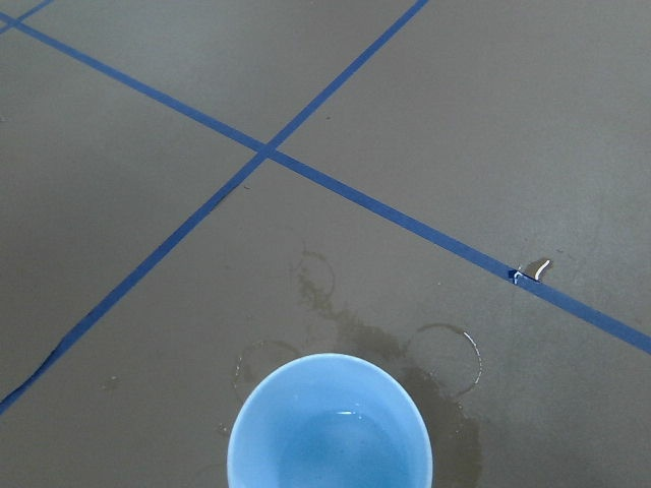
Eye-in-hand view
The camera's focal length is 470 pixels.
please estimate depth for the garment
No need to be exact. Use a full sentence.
I can't see the garment here.
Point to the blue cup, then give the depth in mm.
(330, 422), 246 mm
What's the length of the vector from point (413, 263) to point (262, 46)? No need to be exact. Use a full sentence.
Point (262, 46) lies at a distance from point (413, 263) of about 281 mm.
